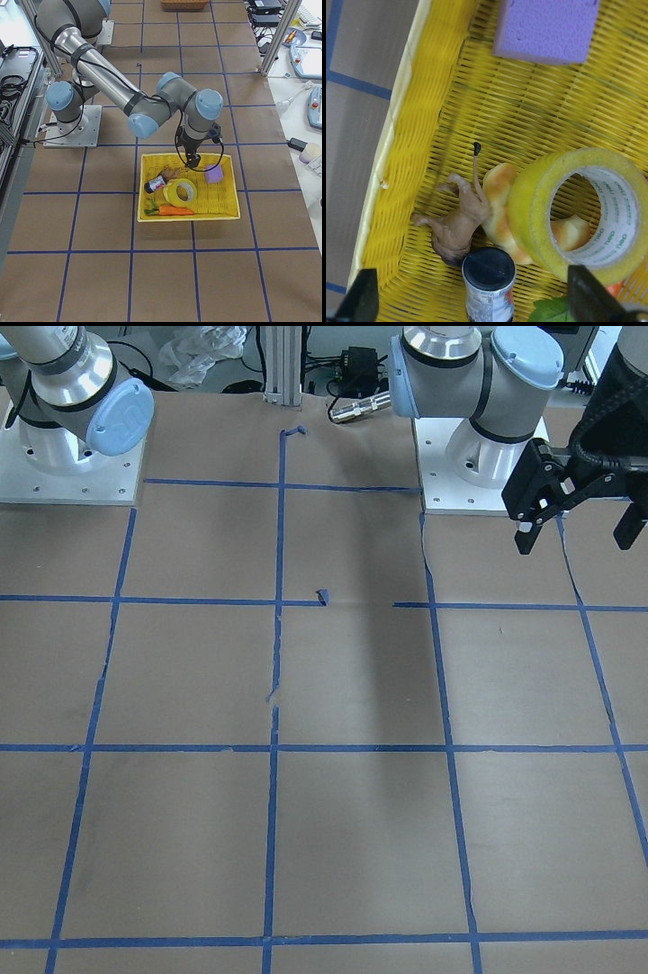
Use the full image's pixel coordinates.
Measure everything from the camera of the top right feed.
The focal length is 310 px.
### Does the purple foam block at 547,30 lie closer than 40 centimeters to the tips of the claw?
yes

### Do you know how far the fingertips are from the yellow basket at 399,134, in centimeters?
About 12.9 centimeters.

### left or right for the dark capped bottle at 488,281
Right, judging by the image.

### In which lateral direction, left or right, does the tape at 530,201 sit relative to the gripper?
From what I can see, right.

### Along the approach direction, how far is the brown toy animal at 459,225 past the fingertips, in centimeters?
12.3 centimeters more.

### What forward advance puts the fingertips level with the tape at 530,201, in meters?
0.090 meters.

